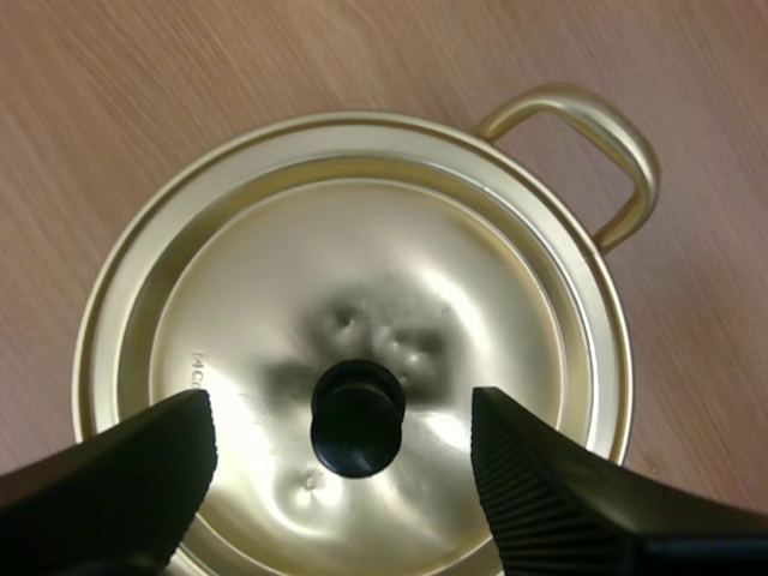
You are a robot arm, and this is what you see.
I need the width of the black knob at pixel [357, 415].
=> 2.2 centimetres wide.
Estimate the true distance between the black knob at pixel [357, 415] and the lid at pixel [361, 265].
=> Somewhere around 5.0 centimetres.
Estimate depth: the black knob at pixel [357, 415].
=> The camera is 11.6 centimetres from the black knob at pixel [357, 415].
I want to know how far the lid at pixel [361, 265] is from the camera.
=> About 14.8 centimetres from the camera.
